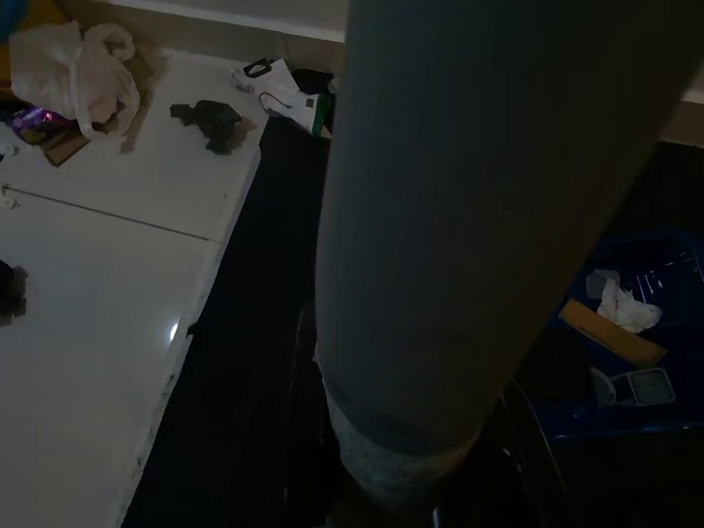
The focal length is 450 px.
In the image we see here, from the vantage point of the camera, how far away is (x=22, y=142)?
825 mm

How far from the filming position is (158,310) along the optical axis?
71.9 centimetres

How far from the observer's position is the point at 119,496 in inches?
24.89

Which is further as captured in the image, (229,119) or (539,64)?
(229,119)

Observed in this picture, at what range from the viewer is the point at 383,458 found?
0.063 metres

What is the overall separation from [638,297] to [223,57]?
79.0cm

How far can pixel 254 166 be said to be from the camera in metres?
0.752

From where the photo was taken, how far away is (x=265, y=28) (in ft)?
2.340

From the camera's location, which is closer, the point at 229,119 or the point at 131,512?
the point at 131,512

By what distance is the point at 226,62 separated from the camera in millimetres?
808

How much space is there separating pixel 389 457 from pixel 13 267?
942 millimetres

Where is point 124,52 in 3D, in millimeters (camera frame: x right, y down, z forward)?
(-419, -378, 792)

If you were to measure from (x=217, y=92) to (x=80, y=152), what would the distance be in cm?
27.7

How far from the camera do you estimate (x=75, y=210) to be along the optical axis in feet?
2.588

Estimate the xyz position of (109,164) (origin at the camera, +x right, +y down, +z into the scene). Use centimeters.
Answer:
(-44.8, -17.6, 79.6)

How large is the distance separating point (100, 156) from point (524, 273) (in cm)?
91.3

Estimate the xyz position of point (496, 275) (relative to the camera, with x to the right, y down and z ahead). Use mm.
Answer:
(17, 2, 55)

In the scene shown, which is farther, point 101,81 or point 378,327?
point 101,81

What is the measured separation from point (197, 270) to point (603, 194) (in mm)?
734

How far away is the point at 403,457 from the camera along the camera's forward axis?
0.063 m

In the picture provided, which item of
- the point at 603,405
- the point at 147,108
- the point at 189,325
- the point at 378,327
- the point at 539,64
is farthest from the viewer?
the point at 147,108

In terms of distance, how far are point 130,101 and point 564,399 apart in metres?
0.855

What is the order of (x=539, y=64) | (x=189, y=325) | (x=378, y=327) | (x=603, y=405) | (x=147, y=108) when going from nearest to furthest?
(x=539, y=64) < (x=378, y=327) < (x=603, y=405) < (x=189, y=325) < (x=147, y=108)
